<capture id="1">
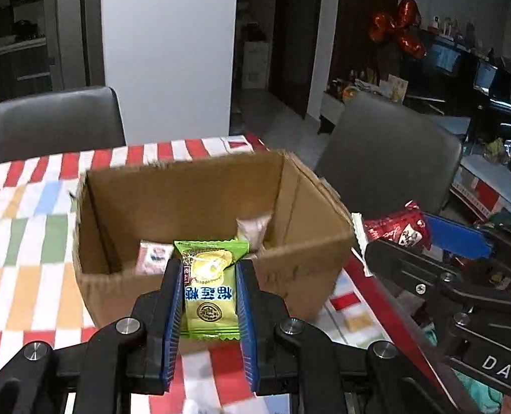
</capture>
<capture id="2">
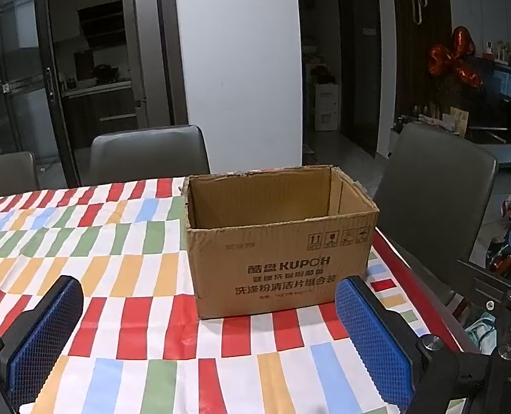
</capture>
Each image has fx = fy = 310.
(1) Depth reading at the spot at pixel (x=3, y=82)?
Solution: ~49.7 inches
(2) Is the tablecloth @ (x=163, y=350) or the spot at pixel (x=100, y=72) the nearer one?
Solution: the tablecloth @ (x=163, y=350)
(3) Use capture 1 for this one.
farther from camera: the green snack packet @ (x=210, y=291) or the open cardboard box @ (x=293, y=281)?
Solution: the open cardboard box
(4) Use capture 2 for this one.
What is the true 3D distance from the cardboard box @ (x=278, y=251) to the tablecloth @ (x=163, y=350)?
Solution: ~7.6 inches
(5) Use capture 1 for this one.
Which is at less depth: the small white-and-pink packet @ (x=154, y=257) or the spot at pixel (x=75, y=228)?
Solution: the spot at pixel (x=75, y=228)
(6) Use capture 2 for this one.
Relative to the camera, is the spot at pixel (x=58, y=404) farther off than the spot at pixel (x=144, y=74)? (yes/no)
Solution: no
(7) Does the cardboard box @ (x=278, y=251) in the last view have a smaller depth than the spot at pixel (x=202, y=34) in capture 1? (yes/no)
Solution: yes
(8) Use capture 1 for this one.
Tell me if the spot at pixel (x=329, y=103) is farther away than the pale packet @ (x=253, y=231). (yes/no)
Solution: yes
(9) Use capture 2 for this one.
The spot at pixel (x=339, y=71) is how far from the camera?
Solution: ~132.9 inches
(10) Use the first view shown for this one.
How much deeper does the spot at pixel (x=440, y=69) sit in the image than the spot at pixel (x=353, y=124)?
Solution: ~69.2 inches
